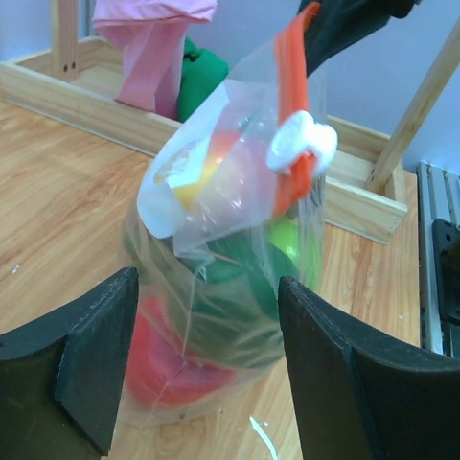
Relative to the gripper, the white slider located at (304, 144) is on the right.
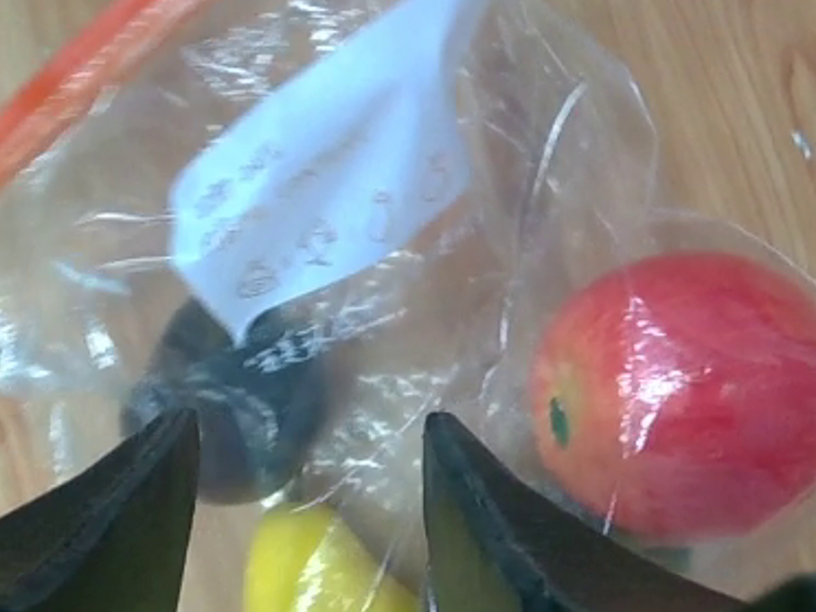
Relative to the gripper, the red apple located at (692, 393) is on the right.
